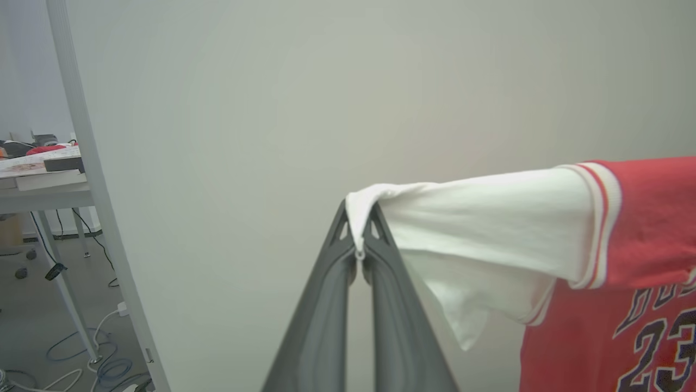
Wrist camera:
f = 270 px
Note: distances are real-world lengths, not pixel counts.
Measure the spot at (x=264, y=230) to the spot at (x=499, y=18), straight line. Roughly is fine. 48 cm
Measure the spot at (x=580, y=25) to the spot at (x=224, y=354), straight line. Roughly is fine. 82 cm
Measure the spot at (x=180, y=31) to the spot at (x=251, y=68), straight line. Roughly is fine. 10 cm
